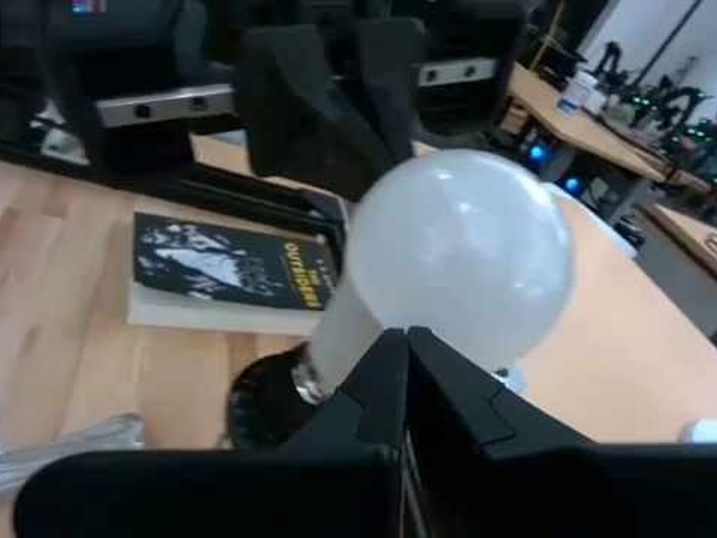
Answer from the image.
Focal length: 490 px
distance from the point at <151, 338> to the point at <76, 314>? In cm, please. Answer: Roughly 5.9 cm
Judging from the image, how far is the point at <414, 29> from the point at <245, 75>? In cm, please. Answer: Roughly 6.3 cm
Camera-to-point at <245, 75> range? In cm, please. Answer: Roughly 16.7 cm
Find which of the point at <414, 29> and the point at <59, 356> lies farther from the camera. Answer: The point at <59, 356>
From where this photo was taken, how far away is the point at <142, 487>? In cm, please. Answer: Roughly 3.4 cm
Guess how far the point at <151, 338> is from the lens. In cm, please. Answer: Roughly 39.9 cm
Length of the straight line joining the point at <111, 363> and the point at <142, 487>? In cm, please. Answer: Roughly 37.8 cm
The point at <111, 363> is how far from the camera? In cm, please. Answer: Roughly 36.7 cm
